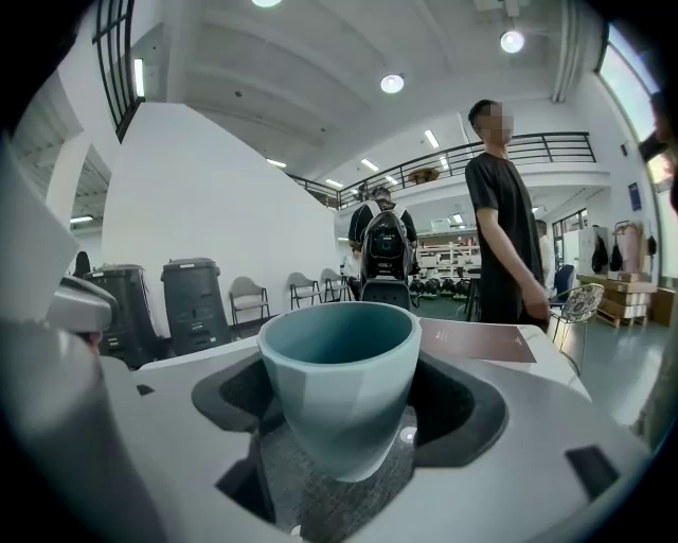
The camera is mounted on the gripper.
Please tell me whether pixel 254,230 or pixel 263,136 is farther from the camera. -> pixel 263,136
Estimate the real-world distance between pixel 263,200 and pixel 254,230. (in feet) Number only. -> 1.7
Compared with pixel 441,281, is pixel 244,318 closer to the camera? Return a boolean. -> True
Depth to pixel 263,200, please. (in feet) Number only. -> 7.5
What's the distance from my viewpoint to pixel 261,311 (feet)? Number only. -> 7.4
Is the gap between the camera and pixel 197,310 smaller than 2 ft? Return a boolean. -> False
